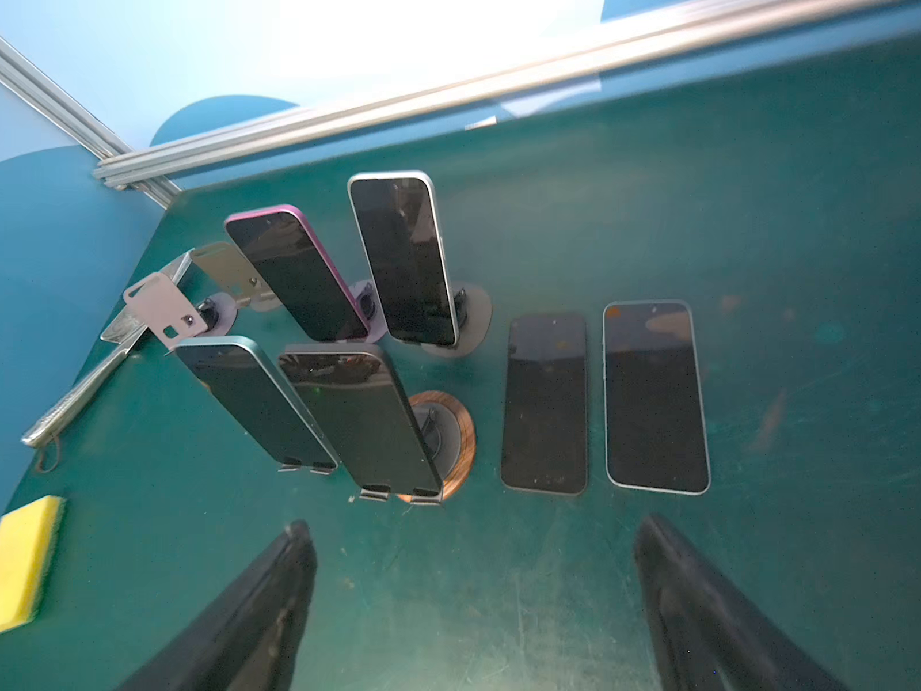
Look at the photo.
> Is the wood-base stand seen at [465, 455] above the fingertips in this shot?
Yes.
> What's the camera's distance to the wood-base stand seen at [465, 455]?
Maybe 13.3 inches.
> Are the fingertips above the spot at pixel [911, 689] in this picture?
Yes.
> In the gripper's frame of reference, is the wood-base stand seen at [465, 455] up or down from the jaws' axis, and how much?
It's 6.5 inches down.
